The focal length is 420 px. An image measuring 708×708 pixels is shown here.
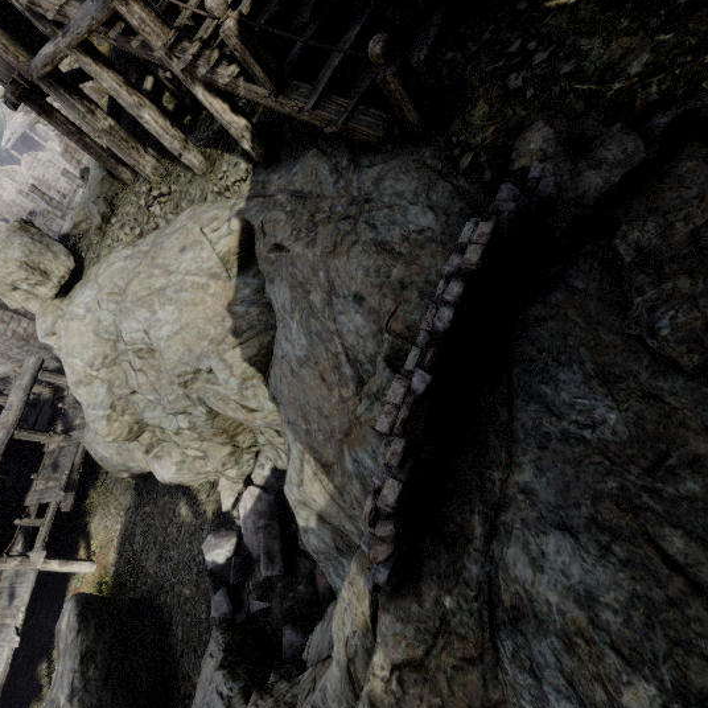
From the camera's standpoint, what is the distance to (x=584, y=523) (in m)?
2.79

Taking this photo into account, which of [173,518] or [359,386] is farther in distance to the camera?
[173,518]

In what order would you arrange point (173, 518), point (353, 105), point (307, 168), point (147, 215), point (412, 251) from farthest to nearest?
point (173, 518), point (147, 215), point (307, 168), point (353, 105), point (412, 251)

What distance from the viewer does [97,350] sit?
10465 mm

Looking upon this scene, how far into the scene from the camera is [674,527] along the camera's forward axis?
2.53m

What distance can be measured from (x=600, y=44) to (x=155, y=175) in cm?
986

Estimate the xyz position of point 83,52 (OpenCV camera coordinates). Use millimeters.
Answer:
(-4609, -5148, 7001)

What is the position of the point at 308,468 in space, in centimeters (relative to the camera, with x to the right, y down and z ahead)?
(-63, 155, 580)

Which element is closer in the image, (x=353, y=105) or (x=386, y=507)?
(x=386, y=507)

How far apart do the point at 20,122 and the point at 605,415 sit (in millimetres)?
65153

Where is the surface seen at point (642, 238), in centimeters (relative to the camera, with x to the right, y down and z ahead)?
(220, -89, 323)

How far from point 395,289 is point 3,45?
9.51 m

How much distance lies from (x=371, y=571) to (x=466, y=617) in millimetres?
707

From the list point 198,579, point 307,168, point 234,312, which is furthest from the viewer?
point 198,579

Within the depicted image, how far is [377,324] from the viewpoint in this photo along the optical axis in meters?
4.74

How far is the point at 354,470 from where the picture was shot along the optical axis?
5067 millimetres

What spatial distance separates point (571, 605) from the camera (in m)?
2.66

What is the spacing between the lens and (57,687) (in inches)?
398

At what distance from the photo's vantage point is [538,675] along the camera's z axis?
8.67ft

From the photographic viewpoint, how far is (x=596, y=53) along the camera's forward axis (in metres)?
4.22

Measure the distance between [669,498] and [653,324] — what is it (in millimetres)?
1146

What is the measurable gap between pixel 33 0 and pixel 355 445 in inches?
324

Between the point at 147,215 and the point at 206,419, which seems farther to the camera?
the point at 147,215
